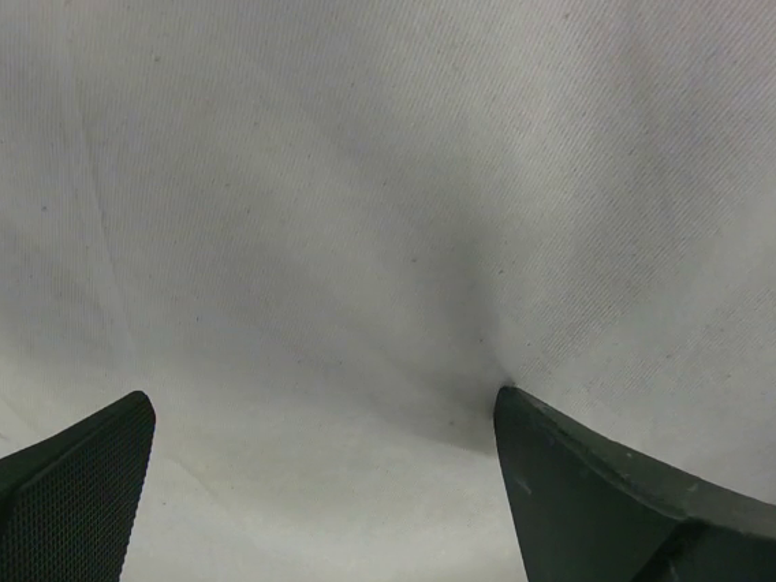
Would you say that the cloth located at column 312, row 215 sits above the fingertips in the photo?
Yes.
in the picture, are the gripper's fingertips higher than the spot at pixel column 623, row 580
Yes.
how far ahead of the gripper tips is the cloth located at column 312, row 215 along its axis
1.8 centimeters.
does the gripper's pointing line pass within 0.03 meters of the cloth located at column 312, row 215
No.
